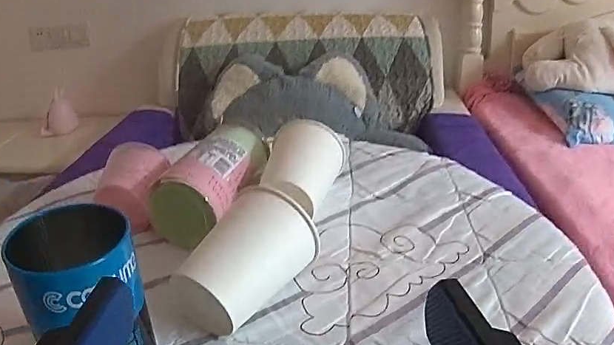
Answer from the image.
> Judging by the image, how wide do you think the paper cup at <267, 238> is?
Around 5.8 centimetres.
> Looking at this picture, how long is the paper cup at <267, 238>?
Around 10.4 centimetres.
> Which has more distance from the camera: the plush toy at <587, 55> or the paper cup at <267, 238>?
The plush toy.
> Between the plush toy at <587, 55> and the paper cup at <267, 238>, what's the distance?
Around 109.8 centimetres.
